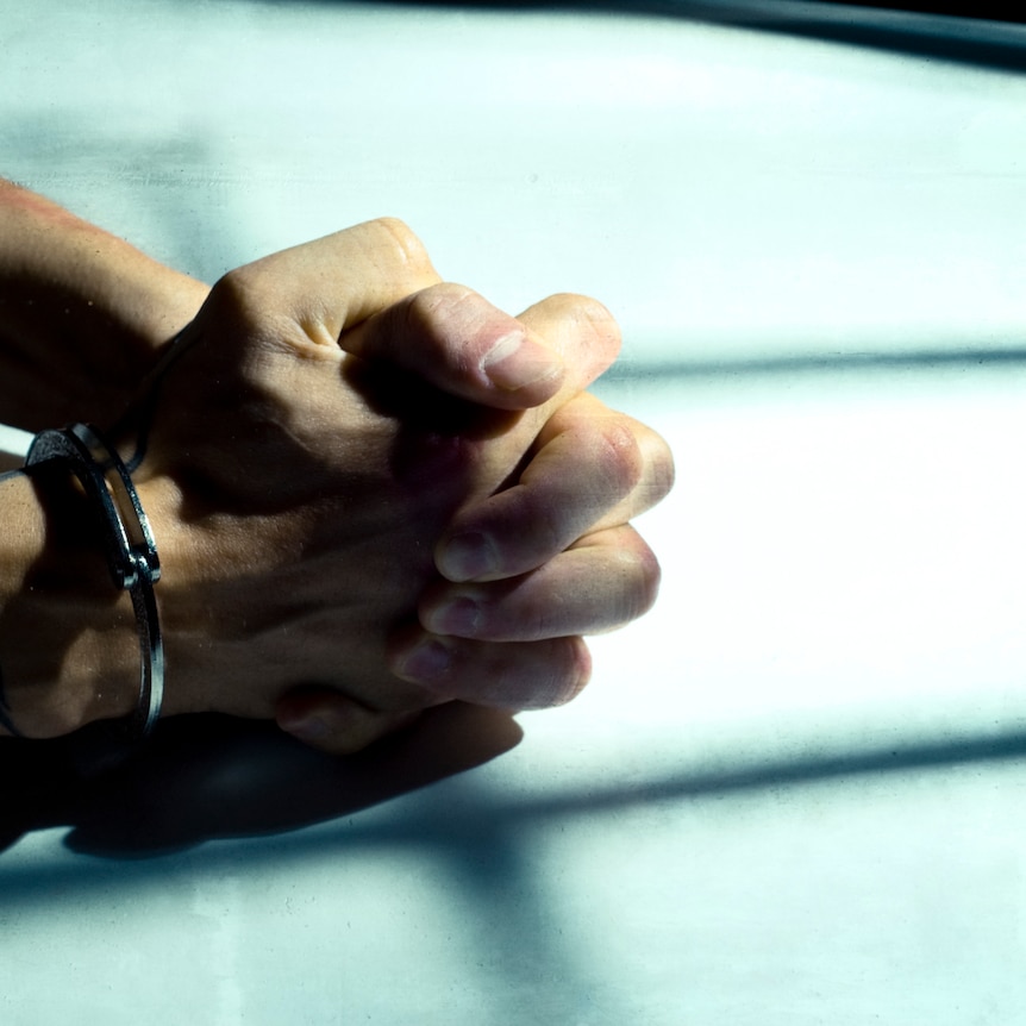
Question: Determine whether the point at (x=712, y=631) is positioned farther from the camera than the metal handcuff cuff @ (x=118, y=548). Reply YES or NO.
Answer: YES.

Question: Range to the point at (x=107, y=749)? A rough figure will do. Answer in a sentence.
Answer: The distance from the camera to the point at (x=107, y=749) is 43 cm.

Question: does the camera sit more than 28 cm from the point at (x=145, y=412)
Reply YES or NO.
Answer: YES.

Question: how far between the point at (x=107, y=749) and the metal handcuff cuff @ (x=118, y=548)
A rough figure will do. Answer in a sentence.
Answer: The straight-line distance between the point at (x=107, y=749) and the metal handcuff cuff @ (x=118, y=548) is 5 cm.

Question: Looking at this photo, what's the depth of the point at (x=341, y=726)? A rough figure will do. Answer in a sentence.
Answer: The picture puts the point at (x=341, y=726) at a depth of 43 cm.

Question: How long would a straight line from the point at (x=341, y=726) to the point at (x=712, y=631) be? A rough figure will do. Answer in a sentence.
Answer: Between the point at (x=341, y=726) and the point at (x=712, y=631), the distance is 10 cm.

